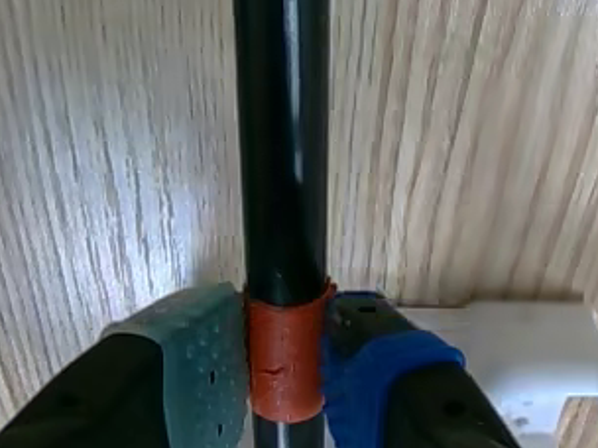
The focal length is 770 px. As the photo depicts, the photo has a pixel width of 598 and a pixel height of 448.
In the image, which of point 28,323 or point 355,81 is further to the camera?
point 28,323

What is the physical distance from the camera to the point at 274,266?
0.350 ft

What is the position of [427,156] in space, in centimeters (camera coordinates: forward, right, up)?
(13.9, 2.3, 1.2)

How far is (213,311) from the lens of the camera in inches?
4.26

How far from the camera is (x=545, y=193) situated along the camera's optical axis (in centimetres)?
14.2

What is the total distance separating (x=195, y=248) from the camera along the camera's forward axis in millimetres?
154

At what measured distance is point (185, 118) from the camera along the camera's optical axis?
137 millimetres

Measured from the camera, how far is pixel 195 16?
0.414 ft

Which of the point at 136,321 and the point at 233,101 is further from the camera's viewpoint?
the point at 233,101

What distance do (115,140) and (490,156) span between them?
67 mm

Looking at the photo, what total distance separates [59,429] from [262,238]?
3.8cm

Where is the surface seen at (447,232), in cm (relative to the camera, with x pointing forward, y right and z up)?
(14.9, 2.9, -0.2)

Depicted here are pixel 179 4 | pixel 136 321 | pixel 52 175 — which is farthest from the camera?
pixel 52 175

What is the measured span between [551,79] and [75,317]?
10.6cm

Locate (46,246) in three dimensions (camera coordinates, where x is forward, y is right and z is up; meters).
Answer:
(0.155, -0.049, -0.005)

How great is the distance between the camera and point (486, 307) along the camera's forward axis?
153 mm

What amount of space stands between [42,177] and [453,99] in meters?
0.075

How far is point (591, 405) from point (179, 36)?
0.124 m

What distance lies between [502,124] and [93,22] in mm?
70

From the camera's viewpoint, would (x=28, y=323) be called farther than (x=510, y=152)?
Yes

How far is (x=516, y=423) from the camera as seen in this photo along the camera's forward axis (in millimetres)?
147

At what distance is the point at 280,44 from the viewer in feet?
0.301

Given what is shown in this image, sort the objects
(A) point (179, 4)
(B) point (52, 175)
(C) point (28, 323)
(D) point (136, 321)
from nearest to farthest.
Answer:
(D) point (136, 321)
(A) point (179, 4)
(B) point (52, 175)
(C) point (28, 323)
